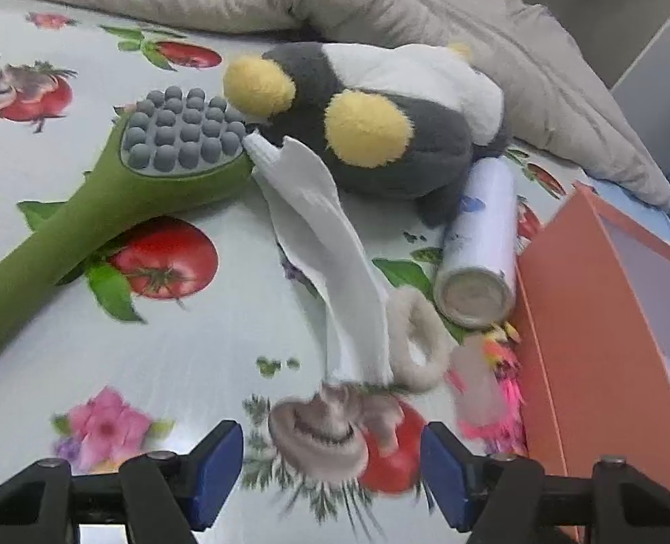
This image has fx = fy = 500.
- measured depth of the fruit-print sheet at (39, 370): 213 millimetres.
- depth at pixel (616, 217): 375 millimetres.
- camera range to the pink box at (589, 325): 305 millimetres.
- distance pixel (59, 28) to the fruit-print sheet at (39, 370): 347 millimetres.
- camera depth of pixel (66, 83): 352 millimetres.
